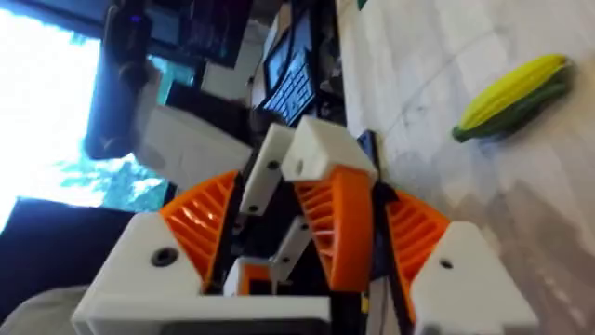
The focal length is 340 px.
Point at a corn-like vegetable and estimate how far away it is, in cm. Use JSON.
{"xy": [511, 93], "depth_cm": 24.9}
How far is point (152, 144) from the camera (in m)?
0.262
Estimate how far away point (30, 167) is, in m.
2.459
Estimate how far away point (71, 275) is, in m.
1.592
